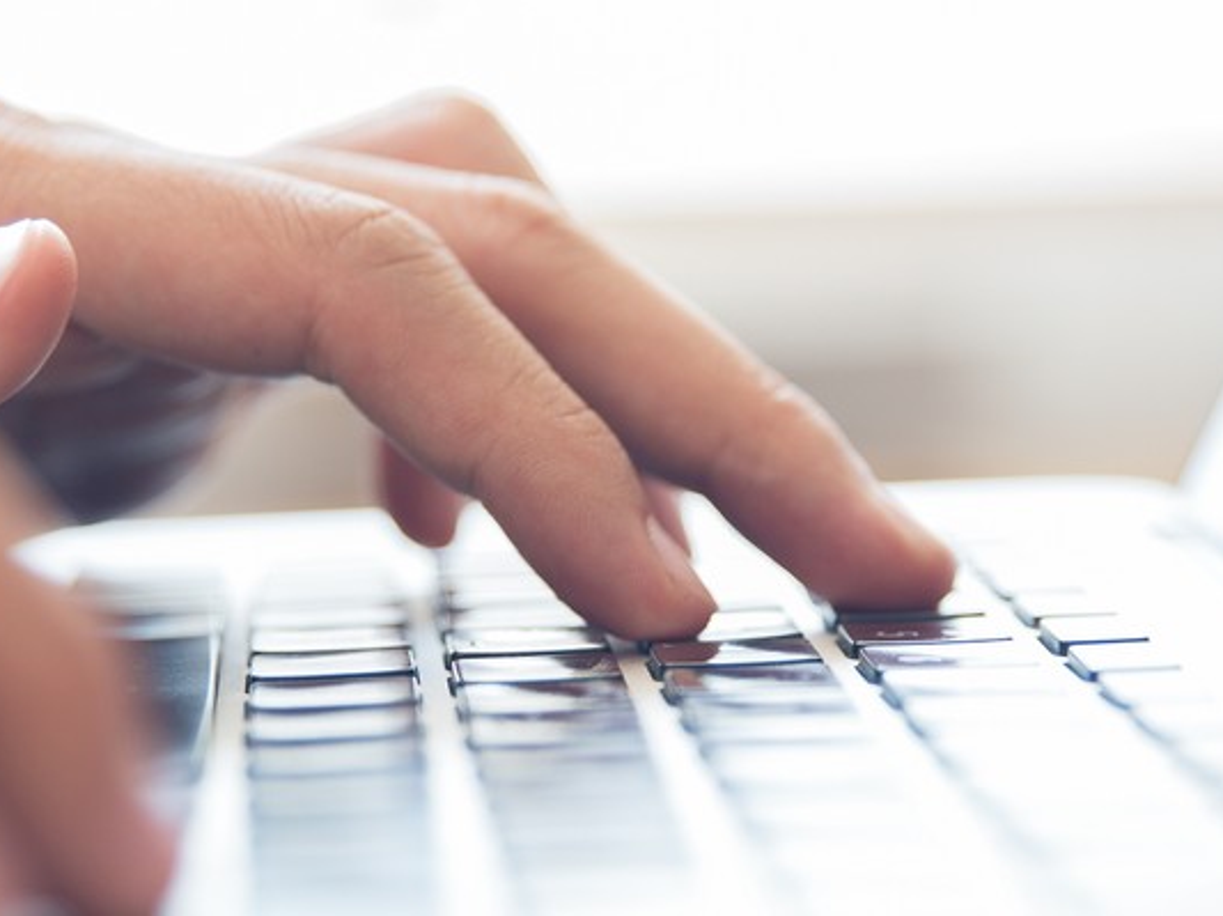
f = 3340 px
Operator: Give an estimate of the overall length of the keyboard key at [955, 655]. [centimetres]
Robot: 1.7
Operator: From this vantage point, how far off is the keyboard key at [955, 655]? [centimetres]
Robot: 28.9
